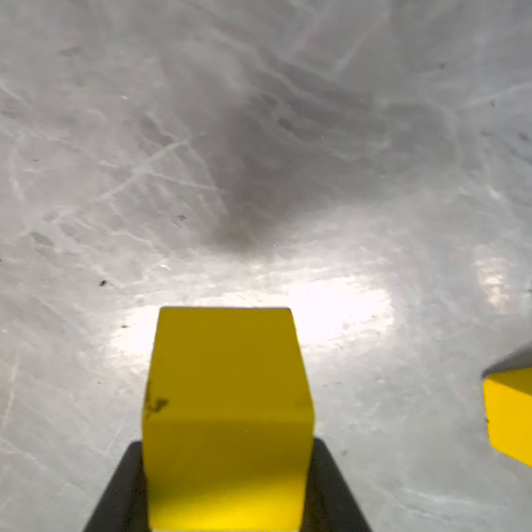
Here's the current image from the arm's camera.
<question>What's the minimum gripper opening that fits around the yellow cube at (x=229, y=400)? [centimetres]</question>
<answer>about 2.9 centimetres</answer>
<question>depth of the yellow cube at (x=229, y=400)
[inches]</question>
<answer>about 3.2 inches</answer>
